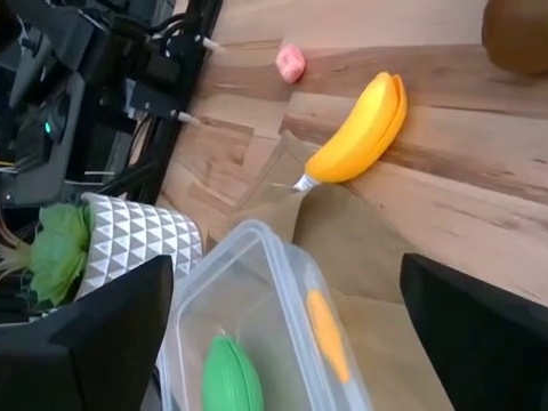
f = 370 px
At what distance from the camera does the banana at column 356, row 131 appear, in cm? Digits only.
26.2
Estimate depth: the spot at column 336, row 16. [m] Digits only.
0.344
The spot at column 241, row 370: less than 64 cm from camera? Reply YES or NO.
YES
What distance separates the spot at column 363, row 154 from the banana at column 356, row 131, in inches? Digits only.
0.7
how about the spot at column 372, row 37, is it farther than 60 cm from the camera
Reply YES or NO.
NO
